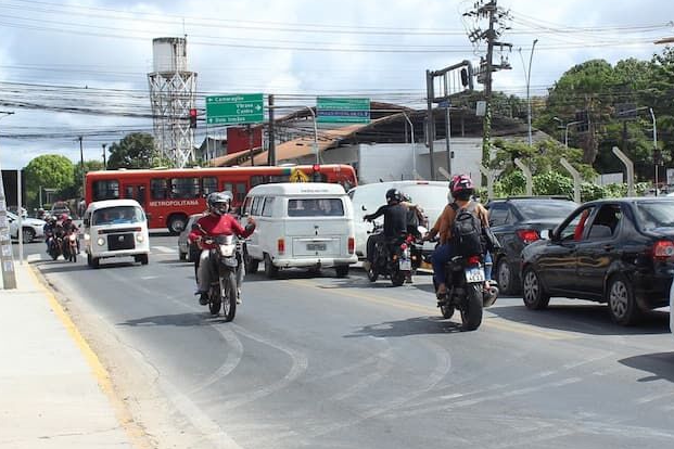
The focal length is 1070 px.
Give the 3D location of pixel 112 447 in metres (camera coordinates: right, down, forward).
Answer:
(-1.49, 1.49, 7.30)

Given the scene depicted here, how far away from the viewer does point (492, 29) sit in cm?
4557

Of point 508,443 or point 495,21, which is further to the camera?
point 495,21

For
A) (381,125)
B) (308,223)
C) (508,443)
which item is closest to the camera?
(508,443)

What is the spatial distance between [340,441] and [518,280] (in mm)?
10203

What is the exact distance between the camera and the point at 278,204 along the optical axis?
76.3 feet

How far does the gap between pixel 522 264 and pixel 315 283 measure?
7.24 meters

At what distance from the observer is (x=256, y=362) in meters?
11.5

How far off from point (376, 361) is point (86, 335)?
5370 mm

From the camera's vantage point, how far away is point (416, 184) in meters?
25.7

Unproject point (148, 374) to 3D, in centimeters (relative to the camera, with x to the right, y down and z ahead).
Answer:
(-194, 155, 1124)

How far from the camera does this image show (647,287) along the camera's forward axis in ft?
40.5

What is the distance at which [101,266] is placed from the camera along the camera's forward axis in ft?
108

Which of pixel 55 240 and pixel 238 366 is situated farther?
pixel 55 240

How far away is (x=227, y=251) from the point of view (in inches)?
587

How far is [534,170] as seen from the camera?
3877cm

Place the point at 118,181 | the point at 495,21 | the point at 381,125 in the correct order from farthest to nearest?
the point at 381,125 → the point at 118,181 → the point at 495,21

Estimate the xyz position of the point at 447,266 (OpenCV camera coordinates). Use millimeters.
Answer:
(1372, 517, 13160)

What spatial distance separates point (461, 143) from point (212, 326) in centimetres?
5759

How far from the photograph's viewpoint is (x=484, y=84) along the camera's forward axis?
44960 millimetres

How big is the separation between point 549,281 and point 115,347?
5744 mm

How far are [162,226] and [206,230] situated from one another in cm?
4009

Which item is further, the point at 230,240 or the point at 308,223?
the point at 308,223
